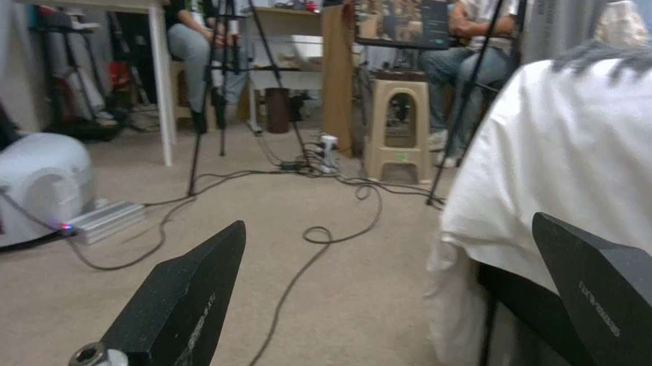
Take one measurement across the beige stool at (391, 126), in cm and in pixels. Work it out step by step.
Real size ≈ 31.0 cm
Opposite edges: (371, 126), (428, 126)
Apparent size = 428 − 371 = 57 px
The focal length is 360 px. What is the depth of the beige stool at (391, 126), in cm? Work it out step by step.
Distance from the camera = focal length × real size / apparent size = 360 × 31.0 / 57 = 195.8 cm
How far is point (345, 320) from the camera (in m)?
0.98
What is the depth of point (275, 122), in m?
2.70
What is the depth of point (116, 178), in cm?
177.6
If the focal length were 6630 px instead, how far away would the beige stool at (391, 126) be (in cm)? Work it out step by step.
Distance from the camera = focal length × real size / apparent size = 6630 × 31.0 / 57 = 3605.8 cm
